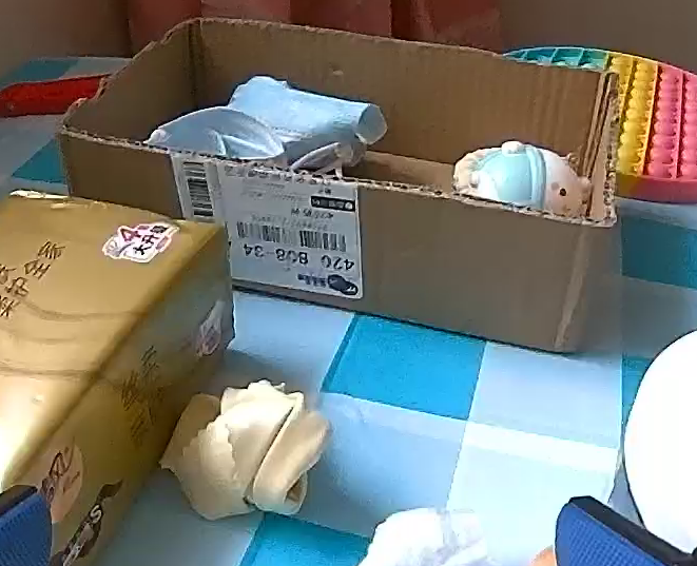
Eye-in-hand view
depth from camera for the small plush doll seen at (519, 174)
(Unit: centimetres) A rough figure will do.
31 centimetres

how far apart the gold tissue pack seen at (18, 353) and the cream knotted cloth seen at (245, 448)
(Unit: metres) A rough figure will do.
0.07 metres

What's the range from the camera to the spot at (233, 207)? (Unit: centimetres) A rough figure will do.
30 centimetres

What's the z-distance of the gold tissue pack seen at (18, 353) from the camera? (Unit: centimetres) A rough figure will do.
21 centimetres

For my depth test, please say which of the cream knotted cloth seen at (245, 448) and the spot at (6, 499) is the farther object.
the cream knotted cloth seen at (245, 448)

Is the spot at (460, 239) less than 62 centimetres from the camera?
yes

